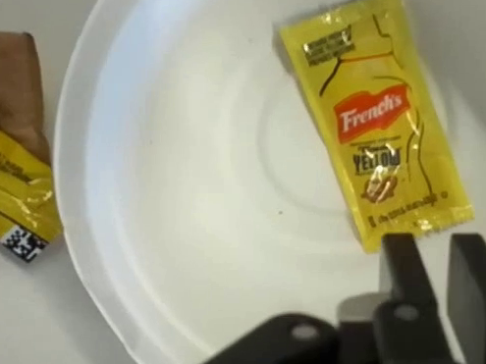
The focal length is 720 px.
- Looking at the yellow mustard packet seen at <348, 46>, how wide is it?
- 0.033 meters
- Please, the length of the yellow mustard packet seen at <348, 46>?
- 0.070 meters
